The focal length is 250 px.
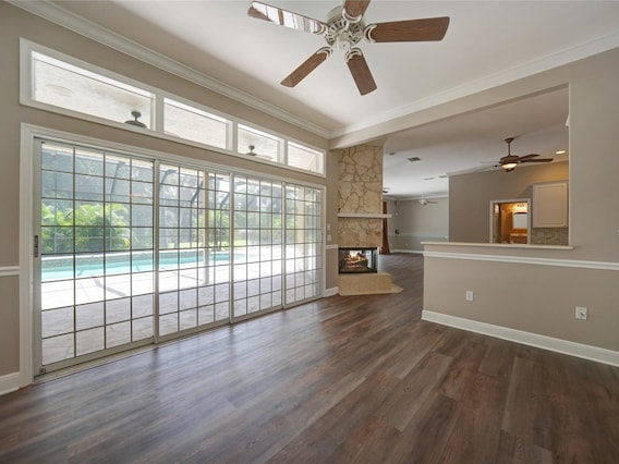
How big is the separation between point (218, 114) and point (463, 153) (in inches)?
220

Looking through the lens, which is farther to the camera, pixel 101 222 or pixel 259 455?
pixel 101 222

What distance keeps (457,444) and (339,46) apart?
296 centimetres

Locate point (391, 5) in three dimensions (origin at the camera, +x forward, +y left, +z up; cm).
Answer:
(215, -69, 192)

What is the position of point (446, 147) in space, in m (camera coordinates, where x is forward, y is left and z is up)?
(5.65, -3.03, 1.88)

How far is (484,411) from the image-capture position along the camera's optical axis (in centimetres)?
190

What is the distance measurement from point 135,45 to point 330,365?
3838 millimetres

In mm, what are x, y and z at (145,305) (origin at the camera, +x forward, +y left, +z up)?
(2875, 1876, -837)

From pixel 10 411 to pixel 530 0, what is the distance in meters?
5.17

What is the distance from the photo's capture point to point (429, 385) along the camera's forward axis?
2209 mm

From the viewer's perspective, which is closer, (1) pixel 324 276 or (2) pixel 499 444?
(2) pixel 499 444

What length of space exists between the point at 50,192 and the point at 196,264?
1.54 metres

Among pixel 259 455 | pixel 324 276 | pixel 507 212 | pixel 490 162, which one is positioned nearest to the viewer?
pixel 259 455

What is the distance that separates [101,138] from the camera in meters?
2.47

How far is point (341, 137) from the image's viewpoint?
15.8 ft

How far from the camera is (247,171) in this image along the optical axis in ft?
12.1

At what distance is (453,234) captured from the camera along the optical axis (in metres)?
8.20

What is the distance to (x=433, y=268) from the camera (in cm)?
377

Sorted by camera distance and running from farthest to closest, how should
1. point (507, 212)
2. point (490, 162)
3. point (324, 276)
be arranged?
point (507, 212), point (490, 162), point (324, 276)

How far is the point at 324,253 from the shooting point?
4941 mm

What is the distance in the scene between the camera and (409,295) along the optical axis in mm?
5162

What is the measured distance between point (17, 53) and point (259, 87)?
7.39ft

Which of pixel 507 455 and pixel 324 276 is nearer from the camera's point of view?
pixel 507 455
